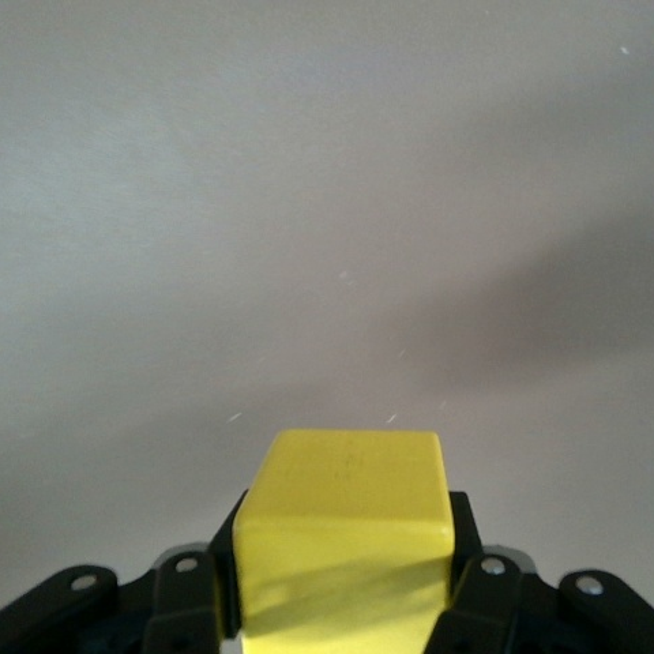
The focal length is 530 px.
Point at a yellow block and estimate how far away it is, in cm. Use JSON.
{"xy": [342, 532], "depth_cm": 12.0}
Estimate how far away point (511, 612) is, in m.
0.100
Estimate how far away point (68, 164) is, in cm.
26.5
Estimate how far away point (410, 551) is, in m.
0.121
